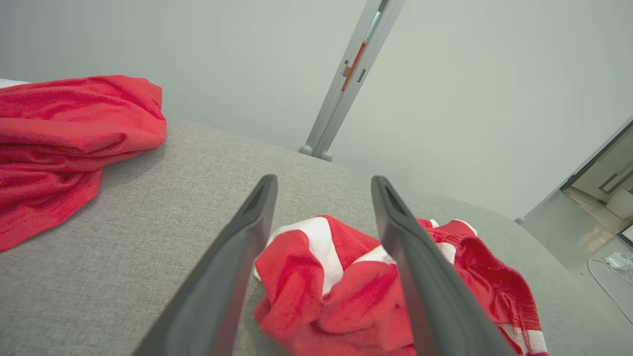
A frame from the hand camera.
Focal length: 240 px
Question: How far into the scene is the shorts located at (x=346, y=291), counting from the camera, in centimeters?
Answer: 14.1

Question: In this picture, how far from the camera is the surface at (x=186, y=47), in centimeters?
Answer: 54.9

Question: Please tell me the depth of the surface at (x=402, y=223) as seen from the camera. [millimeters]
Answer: 79

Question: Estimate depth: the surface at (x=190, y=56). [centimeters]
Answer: 56.0

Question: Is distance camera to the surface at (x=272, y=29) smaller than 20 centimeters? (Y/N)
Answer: N.

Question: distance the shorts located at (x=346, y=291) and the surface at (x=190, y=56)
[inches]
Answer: 24.5

